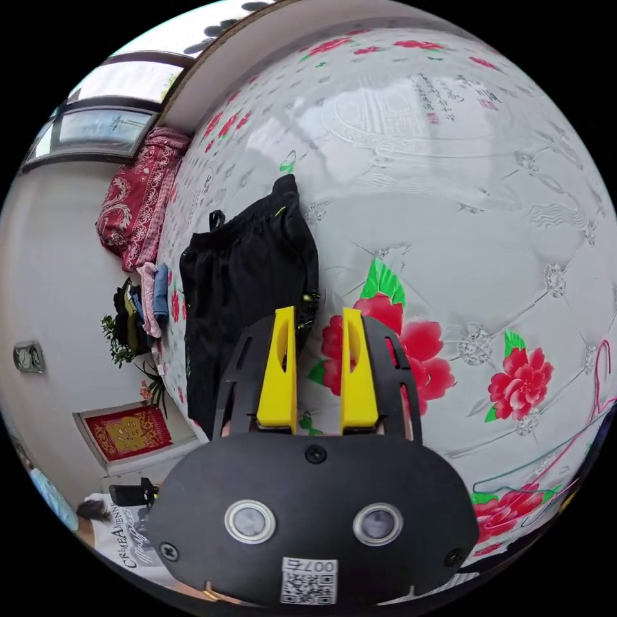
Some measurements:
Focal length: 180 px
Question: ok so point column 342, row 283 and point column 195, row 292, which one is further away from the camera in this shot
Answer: Point column 195, row 292.

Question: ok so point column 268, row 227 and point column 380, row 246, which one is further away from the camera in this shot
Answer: Point column 268, row 227.

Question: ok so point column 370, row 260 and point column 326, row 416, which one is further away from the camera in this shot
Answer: Point column 326, row 416.

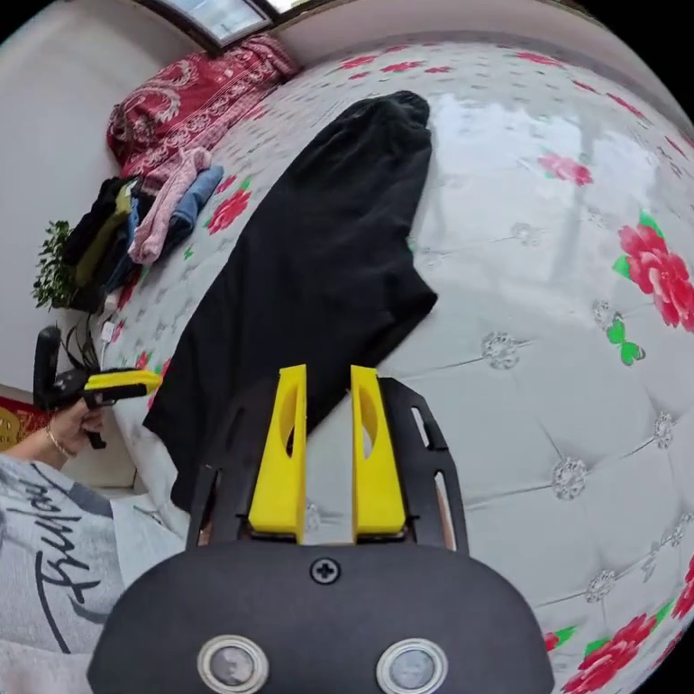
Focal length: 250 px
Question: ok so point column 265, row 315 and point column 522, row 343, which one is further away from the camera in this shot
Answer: Point column 265, row 315.

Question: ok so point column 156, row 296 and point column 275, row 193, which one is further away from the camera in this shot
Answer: Point column 156, row 296.

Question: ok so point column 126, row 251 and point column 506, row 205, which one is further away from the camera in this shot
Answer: Point column 126, row 251.

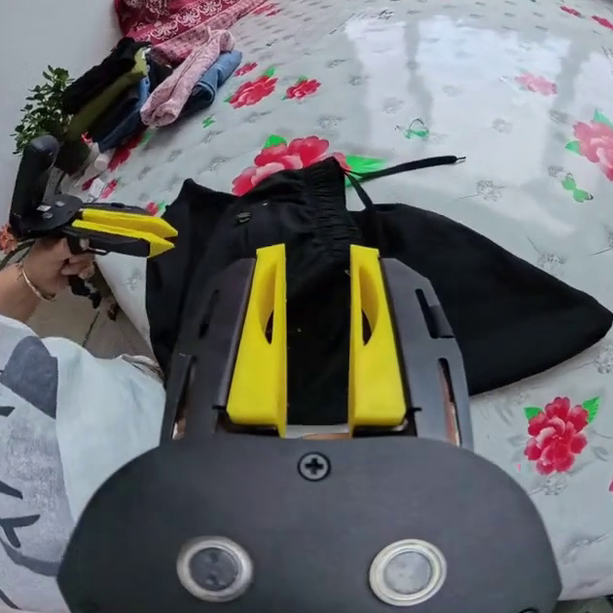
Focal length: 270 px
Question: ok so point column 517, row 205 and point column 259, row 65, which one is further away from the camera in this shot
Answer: Point column 259, row 65.

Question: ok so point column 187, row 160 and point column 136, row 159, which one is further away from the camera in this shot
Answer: Point column 136, row 159.

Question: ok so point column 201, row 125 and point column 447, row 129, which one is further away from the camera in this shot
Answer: Point column 201, row 125.

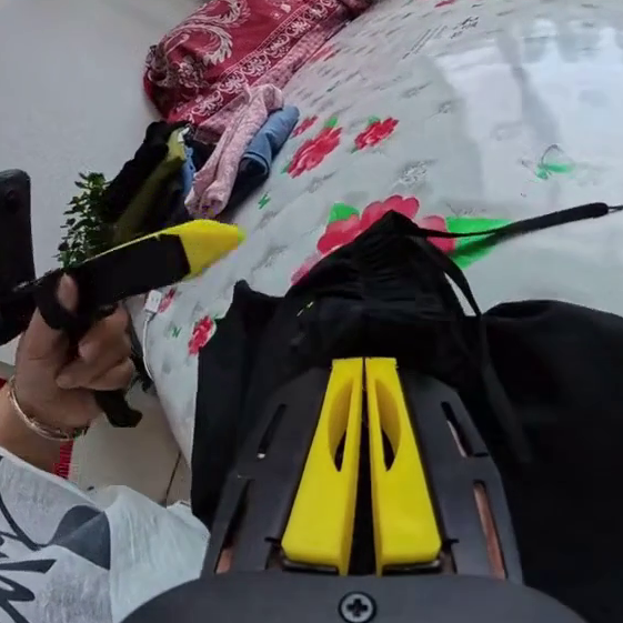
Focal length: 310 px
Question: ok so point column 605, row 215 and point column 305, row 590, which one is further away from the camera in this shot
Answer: Point column 605, row 215.

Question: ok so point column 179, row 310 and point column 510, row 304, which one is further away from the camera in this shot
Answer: Point column 179, row 310.

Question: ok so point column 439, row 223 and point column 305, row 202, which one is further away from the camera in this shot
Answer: Point column 305, row 202.

